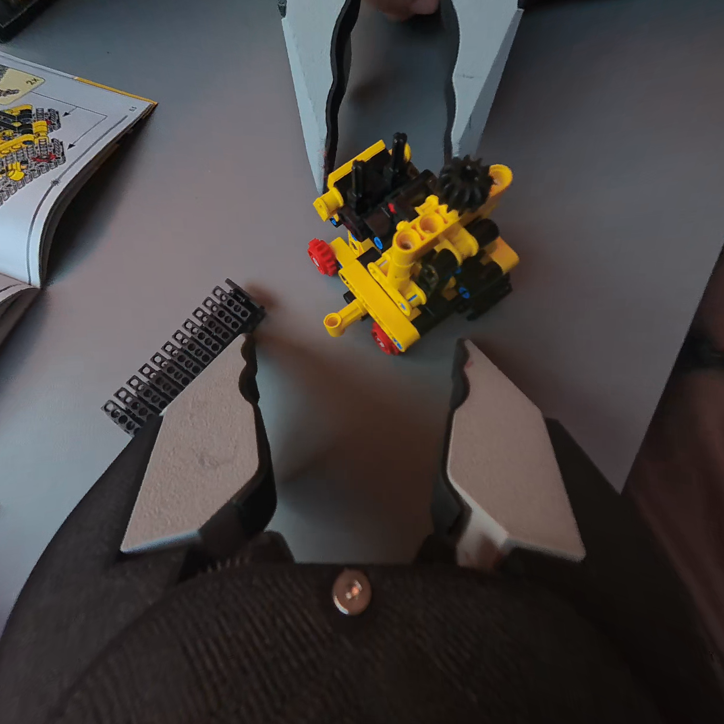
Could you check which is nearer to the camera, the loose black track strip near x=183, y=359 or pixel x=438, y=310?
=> pixel x=438, y=310
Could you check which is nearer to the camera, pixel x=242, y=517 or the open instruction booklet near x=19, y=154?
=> pixel x=242, y=517
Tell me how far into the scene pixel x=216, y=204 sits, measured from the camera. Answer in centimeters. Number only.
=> 16.7
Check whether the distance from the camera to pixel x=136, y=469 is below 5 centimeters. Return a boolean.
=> False
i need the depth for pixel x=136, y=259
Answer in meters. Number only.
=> 0.158
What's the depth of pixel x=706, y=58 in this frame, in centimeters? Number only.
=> 20.1
